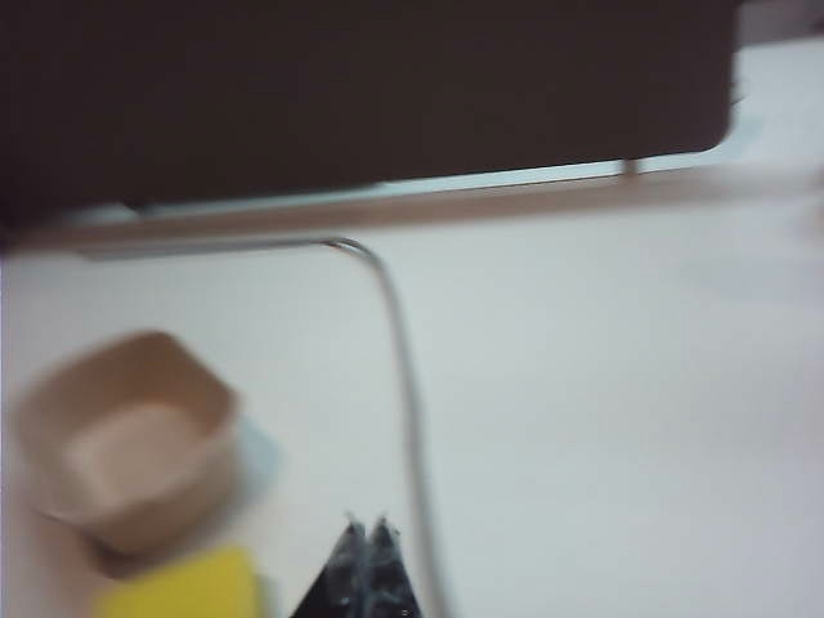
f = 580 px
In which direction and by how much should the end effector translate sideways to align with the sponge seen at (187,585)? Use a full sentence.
The sideways correction needed to align the end effector with the sponge seen at (187,585) is 9.6 cm left.

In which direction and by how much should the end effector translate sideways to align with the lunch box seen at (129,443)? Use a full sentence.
The sideways correction needed to align the end effector with the lunch box seen at (129,443) is 19.9 cm left.

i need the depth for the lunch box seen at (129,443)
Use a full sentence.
Seen from the camera, the lunch box seen at (129,443) lies at a depth of 41.2 cm.

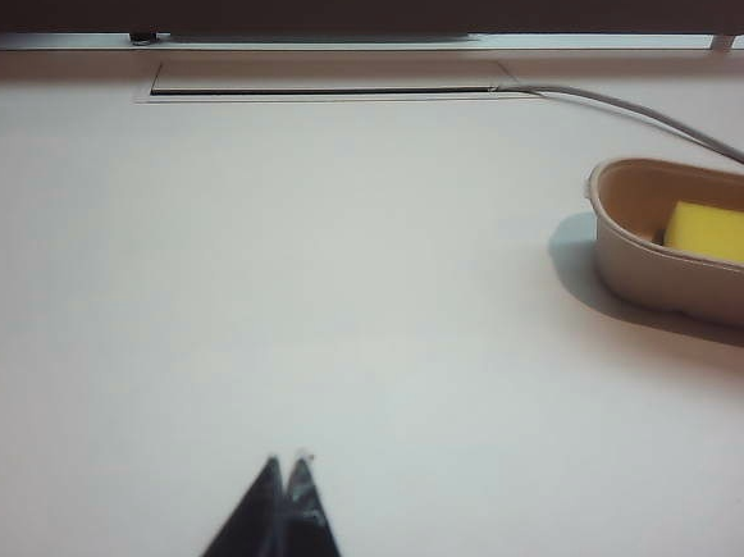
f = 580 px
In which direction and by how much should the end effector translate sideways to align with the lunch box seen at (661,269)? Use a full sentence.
The sideways correction needed to align the end effector with the lunch box seen at (661,269) is 16.8 cm right.

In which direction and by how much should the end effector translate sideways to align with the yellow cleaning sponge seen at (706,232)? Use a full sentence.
The sideways correction needed to align the end effector with the yellow cleaning sponge seen at (706,232) is 20.7 cm right.

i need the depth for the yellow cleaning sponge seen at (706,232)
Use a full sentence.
Seen from the camera, the yellow cleaning sponge seen at (706,232) lies at a depth of 32.4 cm.

